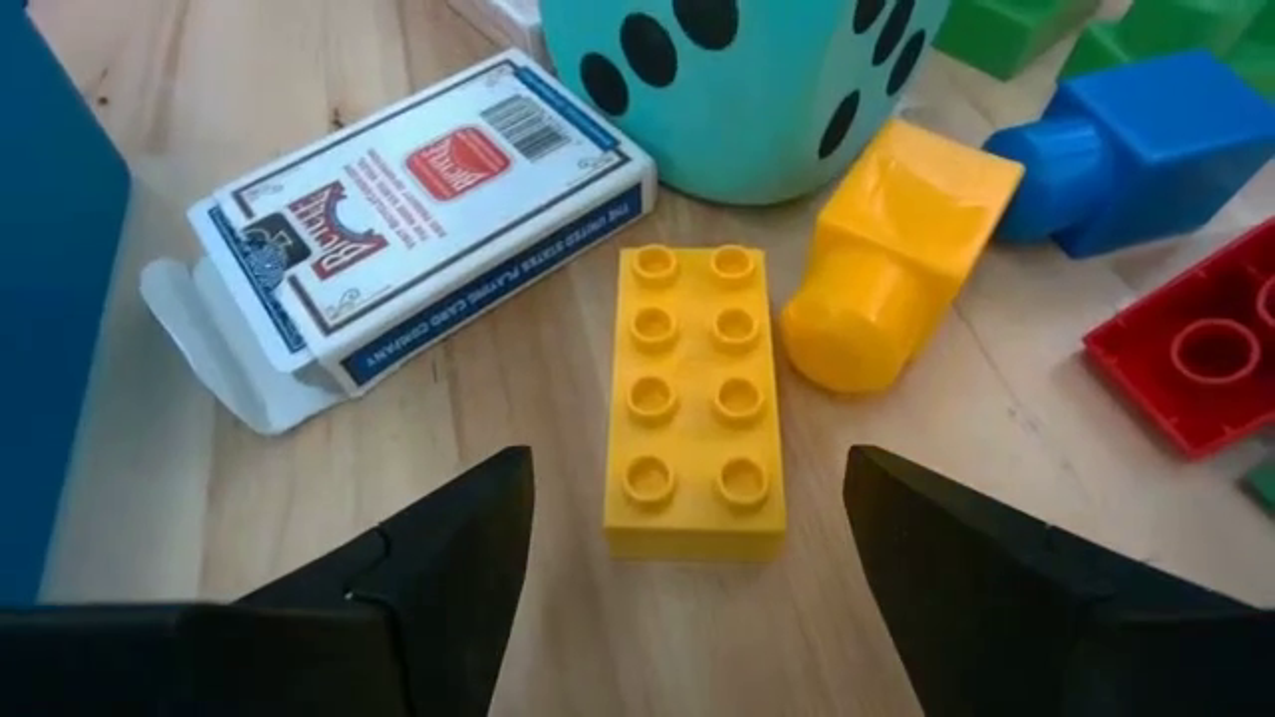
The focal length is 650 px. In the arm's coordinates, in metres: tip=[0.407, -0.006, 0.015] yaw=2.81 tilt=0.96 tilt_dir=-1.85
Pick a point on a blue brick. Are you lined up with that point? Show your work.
Blue brick: at (1148, 142)
Spot straight below the gripper: (701, 488)
Offset right in the picture ≈ 0.101 m
Offset up in the picture ≈ 0.072 m
Picture right, in the arm's axes = (cos(yaw), sin(yaw)) = (cos(2.81), sin(2.81)) = (-0.946, 0.326)
Picture up, in the arm's axes = (-sin(yaw), cos(yaw)) = (-0.326, -0.946)
Move = offset right · picture right + offset up · picture up = 0.101 · (-0.946, 0.326) + 0.072 · (-0.326, -0.946) = (-0.119, -0.035) m
Goal = tip + move = (0.407, -0.006) + (-0.119, -0.035) = (0.288, -0.041) m
Length of the move = √((-0.119)² + (-0.035)²) = 0.124 m
Lined up (within 0.02 m)? 0.124 ≥ 0.02, so no
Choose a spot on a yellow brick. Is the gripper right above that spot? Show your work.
Yellow brick: at (692, 508)
Spot straight below the gripper: (701, 488)
Offset right in the picture ≈ -0.002 m
Offset up in the picture ≈ -0.004 m
Picture right, in the arm's axes = (cos(yaw), sin(yaw)) = (cos(2.81), sin(2.81)) = (-0.946, 0.326)
Picture up, in the arm's axes = (-sin(yaw), cos(yaw)) = (-0.326, -0.946)
Move = offset right · picture right + offset up · picture up = -0.002 · (-0.946, 0.326) + (-0.004) · (-0.326, -0.946) = (0.003, 0.003) m
Goal = tip + move = (0.407, -0.006) + (0.003, 0.003) = (0.410, -0.003) m
Length of the move = √(0.003² + 0.003²) = 0.004 m
Lined up (within 0.02 m)? 0.004 < 0.02, so yes
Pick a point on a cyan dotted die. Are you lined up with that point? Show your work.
Cyan dotted die: at (746, 86)
Spot straight below the gripper: (701, 488)
Offset right in the picture ≈ 0.013 m
Offset up in the picture ≈ 0.079 m
Picture right, in the arm's axes = (cos(yaw), sin(yaw)) = (cos(2.81), sin(2.81)) = (-0.946, 0.326)
Picture up, in the arm's axes = (-sin(yaw), cos(yaw)) = (-0.326, -0.946)
Move = offset right · picture right + offset up · picture up = 0.013 · (-0.946, 0.326) + 0.079 · (-0.326, -0.946) = (-0.038, -0.070) m
Goal = tip + move = (0.407, -0.006) + (-0.038, -0.070) = (0.369, -0.076) m
Length of the move = √((-0.038)² + (-0.070)²) = 0.080 m
Lined up (within 0.02 m)? 0.080 ≥ 0.02, so no
